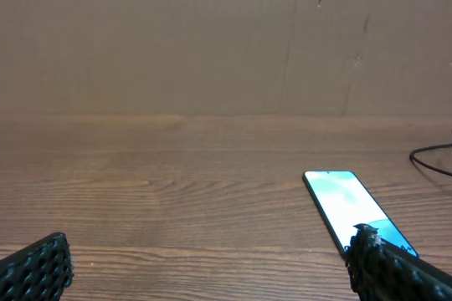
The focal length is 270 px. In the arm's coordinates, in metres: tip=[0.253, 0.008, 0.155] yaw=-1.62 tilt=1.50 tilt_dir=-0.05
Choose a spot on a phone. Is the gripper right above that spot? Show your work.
Phone: pixel (348, 207)
Going straight down, the gripper lands: below the image
Gap right in the image ≈ 0.188 m
Gap up in the image ≈ 0.195 m
Image right, in the arm's axes = (cos(yaw), sin(yaw)) = (cos(-1.62), sin(-1.62)) = (-0.049, -0.999)
Image up, in the arm's axes = (-sin(yaw), cos(yaw)) = (0.999, -0.049)
Move = gap right × image right + gap up × image up = 0.188 × (-0.049, -0.999) + 0.195 × (0.999, -0.049) = (0.186, -0.197) m
Target = tip + move = (0.253, 0.008) + (0.186, -0.197) = (0.439, -0.189) m
Length of the move = √(0.186² + (-0.197)²) = 0.271 m
Lined up (within 0.02 m)? 0.271 ≥ 0.02, so no
